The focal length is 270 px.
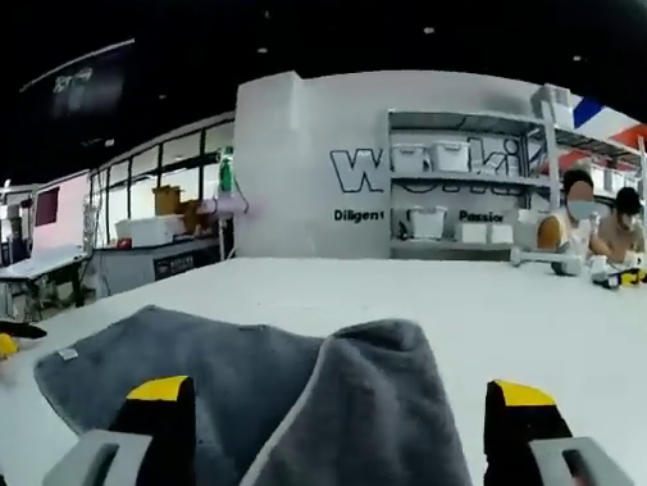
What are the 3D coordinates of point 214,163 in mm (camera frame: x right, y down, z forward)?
(-1602, -1169, 3629)

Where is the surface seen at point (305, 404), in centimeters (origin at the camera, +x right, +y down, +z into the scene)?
(-1.8, 14.6, 21.4)

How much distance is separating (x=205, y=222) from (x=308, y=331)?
105.73 inches

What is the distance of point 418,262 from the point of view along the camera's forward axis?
39.50 inches

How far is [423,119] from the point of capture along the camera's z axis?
2.099 meters

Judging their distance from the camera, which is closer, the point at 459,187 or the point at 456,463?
the point at 456,463

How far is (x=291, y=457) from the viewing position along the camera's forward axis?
14.8 centimetres

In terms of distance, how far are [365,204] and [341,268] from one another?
1851 millimetres

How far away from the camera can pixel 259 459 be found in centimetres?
13.9

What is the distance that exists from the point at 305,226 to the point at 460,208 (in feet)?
5.253

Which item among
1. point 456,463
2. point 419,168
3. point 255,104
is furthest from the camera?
point 255,104

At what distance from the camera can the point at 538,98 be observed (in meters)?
1.708

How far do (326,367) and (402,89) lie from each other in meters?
2.902

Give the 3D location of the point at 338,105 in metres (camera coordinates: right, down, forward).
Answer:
(0.144, -1.470, 2.632)

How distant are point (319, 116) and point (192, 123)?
7.469 feet

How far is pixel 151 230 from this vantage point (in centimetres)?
196.8

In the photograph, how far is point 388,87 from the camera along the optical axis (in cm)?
247.5

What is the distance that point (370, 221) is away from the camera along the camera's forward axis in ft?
8.799

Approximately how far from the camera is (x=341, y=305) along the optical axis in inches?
21.68

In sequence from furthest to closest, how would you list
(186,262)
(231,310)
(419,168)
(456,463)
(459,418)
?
(186,262) → (419,168) → (231,310) → (459,418) → (456,463)

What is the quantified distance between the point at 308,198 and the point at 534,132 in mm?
2473

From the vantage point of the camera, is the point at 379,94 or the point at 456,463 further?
the point at 379,94
